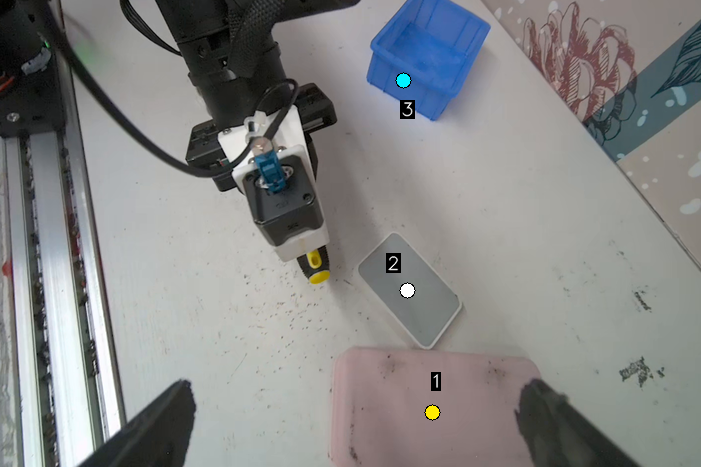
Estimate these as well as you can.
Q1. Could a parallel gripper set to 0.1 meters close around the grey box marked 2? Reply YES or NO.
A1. YES

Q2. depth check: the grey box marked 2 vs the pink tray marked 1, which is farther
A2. grey box

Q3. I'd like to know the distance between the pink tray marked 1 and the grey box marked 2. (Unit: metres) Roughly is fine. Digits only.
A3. 0.10

